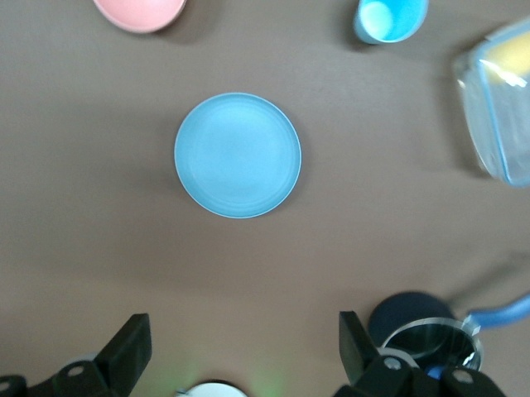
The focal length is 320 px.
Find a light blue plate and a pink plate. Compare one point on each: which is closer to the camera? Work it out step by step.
Light blue plate: at (238, 153), depth ≈ 52.3 cm
Pink plate: at (133, 16), depth ≈ 45.2 cm
Depths: 45.2 < 52.3
Closer: pink plate
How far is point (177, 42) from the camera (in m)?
0.48
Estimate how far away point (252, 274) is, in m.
0.59
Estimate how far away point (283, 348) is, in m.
0.64
